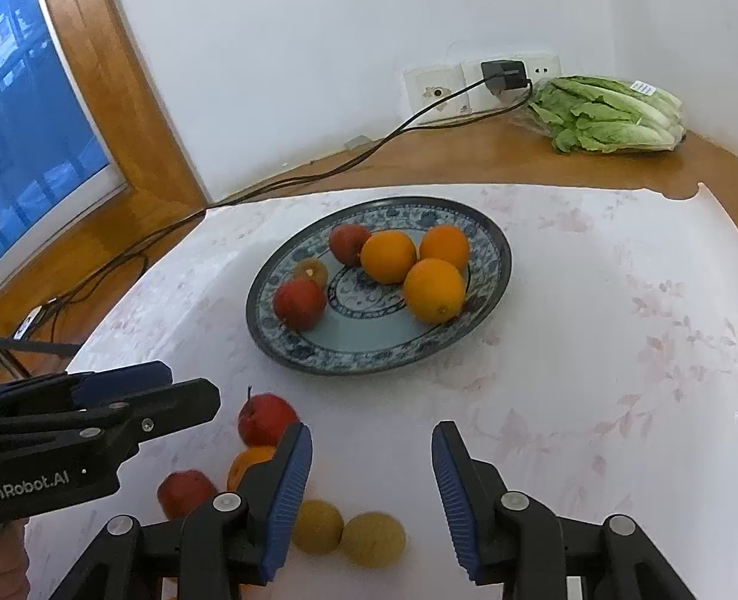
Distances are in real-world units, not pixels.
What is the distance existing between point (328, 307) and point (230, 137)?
373 mm

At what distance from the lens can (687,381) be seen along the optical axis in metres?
0.132

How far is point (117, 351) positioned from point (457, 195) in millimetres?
348

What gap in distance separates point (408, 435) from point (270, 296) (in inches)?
5.67

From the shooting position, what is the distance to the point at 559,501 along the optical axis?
12.0 cm

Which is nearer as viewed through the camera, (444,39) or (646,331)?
(646,331)

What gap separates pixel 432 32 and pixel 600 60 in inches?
12.50

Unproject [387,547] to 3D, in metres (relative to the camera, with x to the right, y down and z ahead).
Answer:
(0.007, 0.091, 0.115)

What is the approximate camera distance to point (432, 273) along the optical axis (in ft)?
0.635

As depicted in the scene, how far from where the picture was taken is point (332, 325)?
0.228 meters

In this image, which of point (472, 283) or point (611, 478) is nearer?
point (611, 478)

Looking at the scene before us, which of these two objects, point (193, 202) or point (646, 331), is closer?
point (646, 331)

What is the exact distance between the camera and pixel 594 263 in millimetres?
212

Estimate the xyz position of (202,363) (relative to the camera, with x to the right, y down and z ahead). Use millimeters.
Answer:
(-118, 43, 241)

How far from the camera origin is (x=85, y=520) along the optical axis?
0.528ft

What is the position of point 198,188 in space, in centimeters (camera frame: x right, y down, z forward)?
(-25.3, -17.2, 49.4)

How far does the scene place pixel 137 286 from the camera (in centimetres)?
36.5

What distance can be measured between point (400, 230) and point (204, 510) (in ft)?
0.822

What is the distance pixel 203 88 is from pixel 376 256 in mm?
399

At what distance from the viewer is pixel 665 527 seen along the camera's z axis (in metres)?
0.092

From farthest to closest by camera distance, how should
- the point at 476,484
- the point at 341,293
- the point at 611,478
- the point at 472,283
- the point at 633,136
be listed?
the point at 633,136, the point at 341,293, the point at 472,283, the point at 611,478, the point at 476,484

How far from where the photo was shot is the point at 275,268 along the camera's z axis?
27.7 cm

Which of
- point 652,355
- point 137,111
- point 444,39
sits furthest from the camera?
point 444,39
